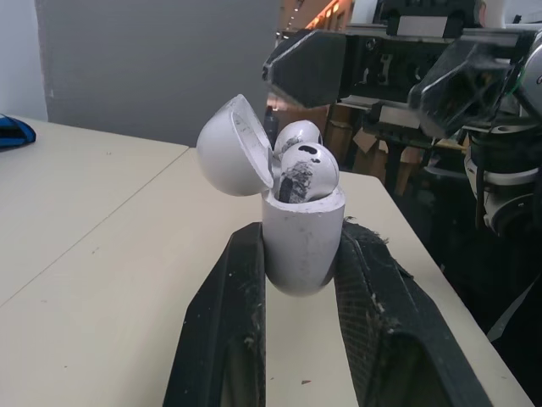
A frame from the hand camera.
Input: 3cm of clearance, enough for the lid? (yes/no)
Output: Yes
